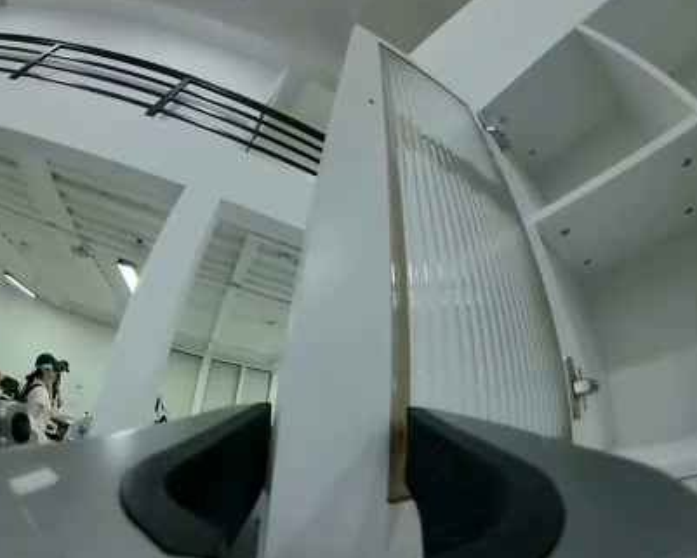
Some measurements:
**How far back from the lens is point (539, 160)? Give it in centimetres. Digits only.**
53.4

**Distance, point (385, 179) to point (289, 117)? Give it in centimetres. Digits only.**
253.8

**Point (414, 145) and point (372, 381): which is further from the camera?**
point (414, 145)

